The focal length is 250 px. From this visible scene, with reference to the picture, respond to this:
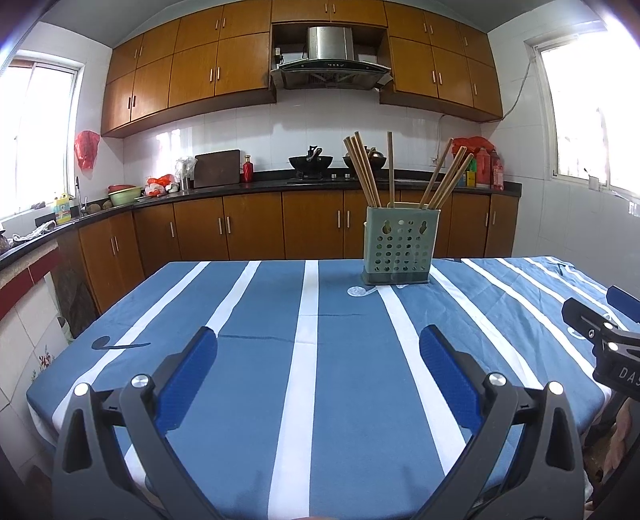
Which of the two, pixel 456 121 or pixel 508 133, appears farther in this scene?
pixel 456 121

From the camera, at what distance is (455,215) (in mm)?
1495

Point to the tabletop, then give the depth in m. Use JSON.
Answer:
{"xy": [240, 400], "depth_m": 0.193}

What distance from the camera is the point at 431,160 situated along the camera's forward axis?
1881 mm

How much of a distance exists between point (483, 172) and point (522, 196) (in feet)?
1.303

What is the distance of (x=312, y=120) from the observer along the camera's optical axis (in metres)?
1.736

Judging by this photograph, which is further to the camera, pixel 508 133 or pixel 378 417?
pixel 508 133

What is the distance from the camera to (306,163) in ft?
4.919

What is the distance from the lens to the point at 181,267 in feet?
1.666

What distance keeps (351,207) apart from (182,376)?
144.3 centimetres

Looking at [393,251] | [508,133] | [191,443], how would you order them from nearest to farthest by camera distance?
[191,443]
[393,251]
[508,133]

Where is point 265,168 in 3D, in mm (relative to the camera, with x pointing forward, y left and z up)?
(1839, 438, 741)

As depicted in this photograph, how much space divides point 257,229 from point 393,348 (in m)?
1.314

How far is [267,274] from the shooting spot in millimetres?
476

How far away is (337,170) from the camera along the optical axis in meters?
1.655

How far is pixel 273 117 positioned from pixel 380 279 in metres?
1.807

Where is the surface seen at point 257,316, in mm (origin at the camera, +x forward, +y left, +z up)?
(332, 87, -78)

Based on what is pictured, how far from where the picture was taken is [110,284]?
43.86 inches
